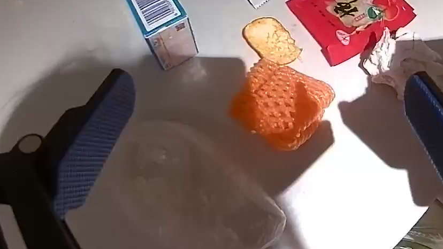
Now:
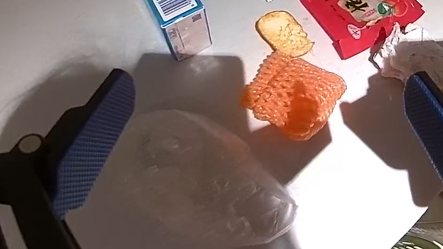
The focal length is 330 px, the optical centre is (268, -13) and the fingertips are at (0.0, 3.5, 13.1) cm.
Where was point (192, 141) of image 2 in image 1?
[180, 153]
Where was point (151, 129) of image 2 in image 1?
[139, 140]
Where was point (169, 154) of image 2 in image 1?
[157, 166]
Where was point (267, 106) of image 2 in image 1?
[254, 116]
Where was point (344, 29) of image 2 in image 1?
[333, 35]
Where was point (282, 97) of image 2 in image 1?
[268, 107]
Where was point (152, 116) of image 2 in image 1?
[141, 127]
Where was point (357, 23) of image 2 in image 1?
[346, 28]
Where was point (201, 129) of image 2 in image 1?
[189, 140]
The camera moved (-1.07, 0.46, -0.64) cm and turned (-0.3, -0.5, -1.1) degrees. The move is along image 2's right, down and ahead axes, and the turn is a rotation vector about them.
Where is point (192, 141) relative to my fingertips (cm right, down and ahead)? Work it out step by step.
Match in image 1: (180, 153)
Lens distortion: too large to triangulate
Depth by eye ~ 25.4 cm
Right of the camera ~ -6.5 cm
Down from the camera ~ 13.2 cm
Offset = (right, down, depth) - fingertips = (-6.5, 13.2, 25.4) - (0.0, 3.5, 13.1) = (-6.5, 9.7, 12.3) cm
Between the fingers? no
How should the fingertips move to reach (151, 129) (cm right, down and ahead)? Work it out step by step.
Match in image 1: (139, 140)
Lens distortion: too large to triangulate
Depth by eye ~ 25.3 cm
Right of the camera ~ -10.2 cm
Down from the camera ~ 12.3 cm
Offset = (right, down, depth) - fingertips = (-10.2, 12.3, 25.3) - (0.0, 3.5, 13.1) = (-10.2, 8.8, 12.2) cm
Between the fingers? no
